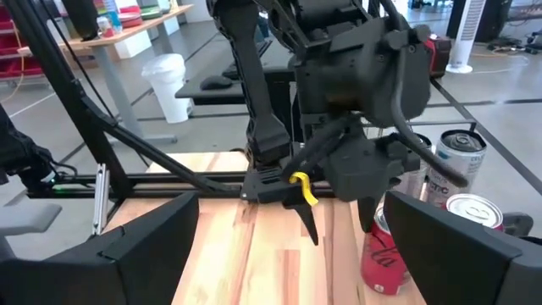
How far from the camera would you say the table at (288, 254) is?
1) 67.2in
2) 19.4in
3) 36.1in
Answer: 2)
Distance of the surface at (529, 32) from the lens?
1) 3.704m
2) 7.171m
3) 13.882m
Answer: 1)
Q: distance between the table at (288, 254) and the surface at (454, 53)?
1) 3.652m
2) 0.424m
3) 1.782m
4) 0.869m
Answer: 1)
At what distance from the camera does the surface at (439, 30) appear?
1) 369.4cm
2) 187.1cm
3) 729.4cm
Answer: 1)
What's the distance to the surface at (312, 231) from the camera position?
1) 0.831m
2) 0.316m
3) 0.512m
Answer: 2)
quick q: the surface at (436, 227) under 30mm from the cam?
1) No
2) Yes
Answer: 1)
